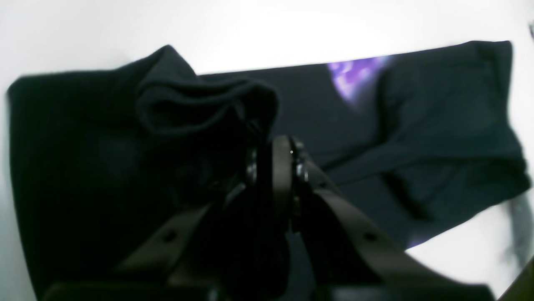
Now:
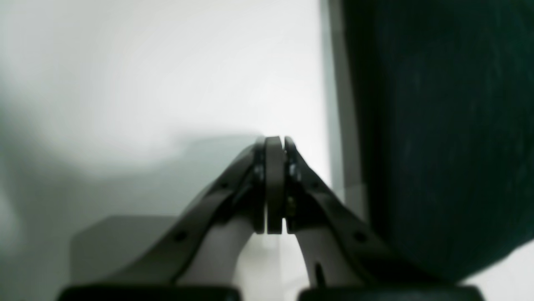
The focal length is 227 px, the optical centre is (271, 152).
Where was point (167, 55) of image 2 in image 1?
out of view
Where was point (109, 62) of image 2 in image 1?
out of view
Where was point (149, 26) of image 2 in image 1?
out of view
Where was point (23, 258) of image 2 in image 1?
out of view
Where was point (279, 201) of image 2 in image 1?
on the gripper
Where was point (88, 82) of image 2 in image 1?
out of view
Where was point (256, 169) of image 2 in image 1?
on the gripper
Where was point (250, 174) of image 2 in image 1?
on the gripper
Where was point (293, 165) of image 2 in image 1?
on the gripper
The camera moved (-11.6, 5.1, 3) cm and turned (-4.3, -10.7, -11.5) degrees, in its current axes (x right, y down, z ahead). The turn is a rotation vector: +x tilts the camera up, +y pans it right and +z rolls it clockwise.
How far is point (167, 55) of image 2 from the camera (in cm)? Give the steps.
Same point in image 1: out of view, so can't triangulate
Depth ≈ 12.2 cm
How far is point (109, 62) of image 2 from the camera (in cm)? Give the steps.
Same point in image 1: out of view, so can't triangulate
Depth ≈ 11.6 cm
